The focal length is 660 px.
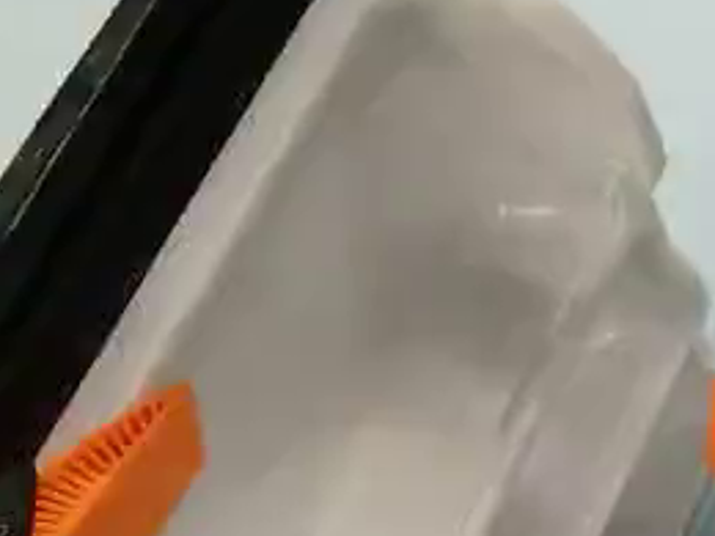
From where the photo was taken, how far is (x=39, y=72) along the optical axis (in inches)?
78.37

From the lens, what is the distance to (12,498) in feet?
0.451

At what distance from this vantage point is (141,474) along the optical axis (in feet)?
0.526

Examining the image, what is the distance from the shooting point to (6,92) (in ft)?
6.721

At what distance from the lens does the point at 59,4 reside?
6.852 feet

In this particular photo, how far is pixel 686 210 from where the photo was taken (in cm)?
85.2
